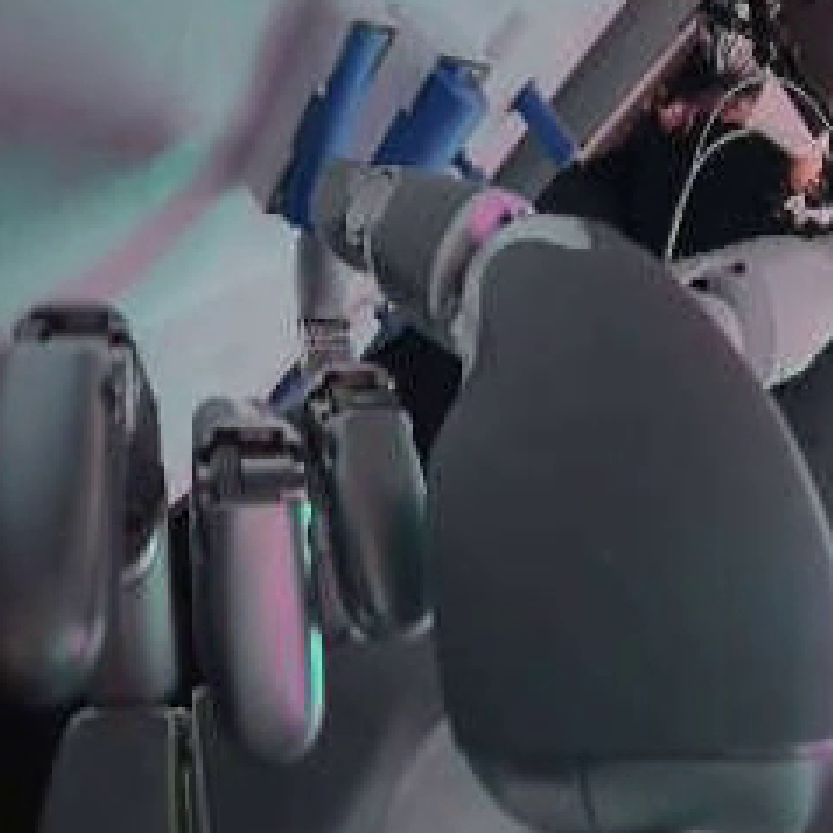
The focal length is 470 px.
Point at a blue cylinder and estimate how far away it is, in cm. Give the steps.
Position in the image: (446, 106)
Opposite edges: (414, 105), (464, 143)
Apparent span = sqrt((464 - 414)^2 + (143 - 105)^2) = 63 px
Actual span ≈ 1.9 cm
Distance = focal length * actual span / apparent span = 470 * 1.9 / 63 = 14.2 cm
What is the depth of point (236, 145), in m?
0.12
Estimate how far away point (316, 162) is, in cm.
12.0
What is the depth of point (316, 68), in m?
0.11
